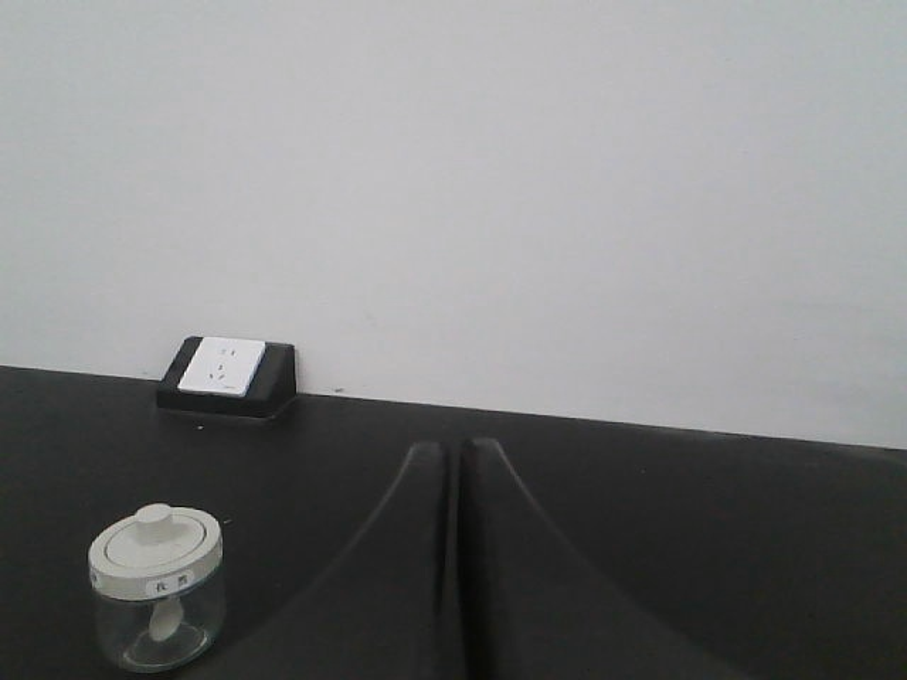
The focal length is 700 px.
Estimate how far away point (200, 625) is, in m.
0.462
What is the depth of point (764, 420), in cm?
85.5
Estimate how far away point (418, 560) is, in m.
0.082
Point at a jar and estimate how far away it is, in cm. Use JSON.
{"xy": [156, 563], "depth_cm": 44.3}
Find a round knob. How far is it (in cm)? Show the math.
Location: (152, 517)
Edges: (153, 505), (156, 543)
Apparent size = √((156 − 153)² + (543 − 505)²) = 38 px
True size ≈ 2.6 cm
Distance = focal length × true size / apparent size = 700 × 2.6 / 38 = 47.9 cm
